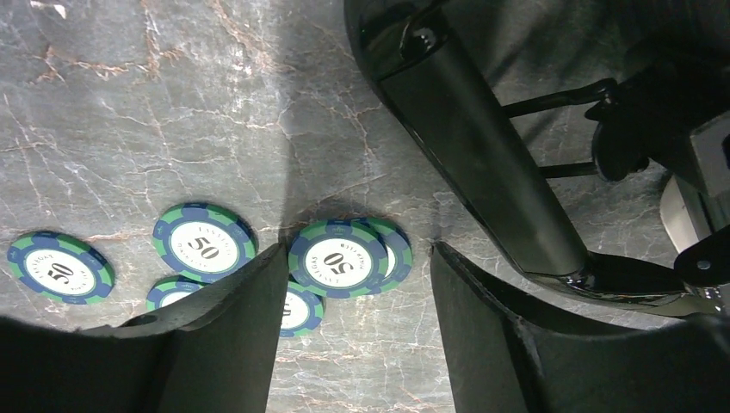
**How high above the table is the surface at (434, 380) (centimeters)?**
0.0

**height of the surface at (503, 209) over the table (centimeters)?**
2.2

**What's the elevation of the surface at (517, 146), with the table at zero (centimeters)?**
2.3

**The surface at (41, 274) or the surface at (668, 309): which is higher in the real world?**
surface at (668, 309)

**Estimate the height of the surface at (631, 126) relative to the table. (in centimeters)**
3.6

